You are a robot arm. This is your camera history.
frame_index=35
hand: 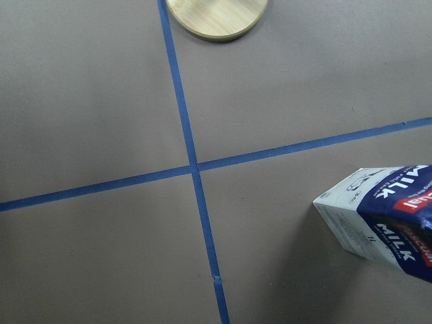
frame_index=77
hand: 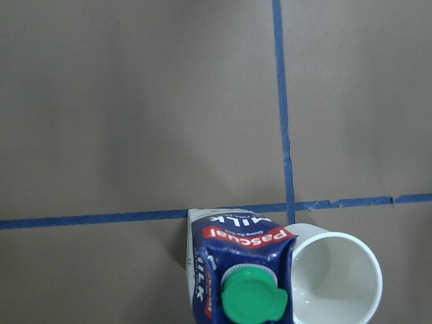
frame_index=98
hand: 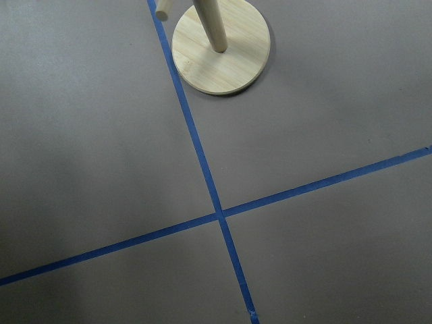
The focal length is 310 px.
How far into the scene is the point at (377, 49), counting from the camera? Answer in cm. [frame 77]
38.5 centimeters.
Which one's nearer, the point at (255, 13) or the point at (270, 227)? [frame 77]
The point at (270, 227).
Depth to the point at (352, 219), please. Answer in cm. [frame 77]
37.5 centimeters.
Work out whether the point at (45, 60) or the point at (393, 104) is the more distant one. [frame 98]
The point at (45, 60).
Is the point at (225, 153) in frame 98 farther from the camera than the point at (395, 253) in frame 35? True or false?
True.
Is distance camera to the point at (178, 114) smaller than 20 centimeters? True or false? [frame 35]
False.
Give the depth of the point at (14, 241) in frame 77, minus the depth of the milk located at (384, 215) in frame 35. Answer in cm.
10.2 centimeters.
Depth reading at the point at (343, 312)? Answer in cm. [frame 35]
37.4 centimeters.
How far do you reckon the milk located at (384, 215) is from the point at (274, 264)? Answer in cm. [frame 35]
17.0 centimeters.
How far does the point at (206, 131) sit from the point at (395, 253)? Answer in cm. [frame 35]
22.7 centimeters.
